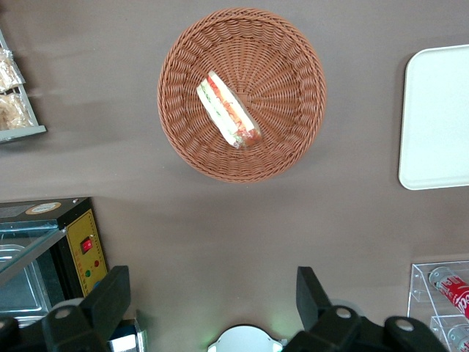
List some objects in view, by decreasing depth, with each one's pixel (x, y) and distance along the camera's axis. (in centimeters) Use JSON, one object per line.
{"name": "white tray", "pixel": [434, 144], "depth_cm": 55.4}
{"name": "plastic-wrapped bread", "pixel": [14, 114], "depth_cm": 53.7}
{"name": "round wicker basket", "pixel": [272, 67], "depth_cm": 51.3}
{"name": "gray metal rack", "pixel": [10, 135], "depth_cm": 50.6}
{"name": "black and yellow machine", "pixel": [51, 252], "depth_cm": 49.6}
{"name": "plastic-wrapped bread", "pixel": [236, 125], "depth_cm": 44.1}

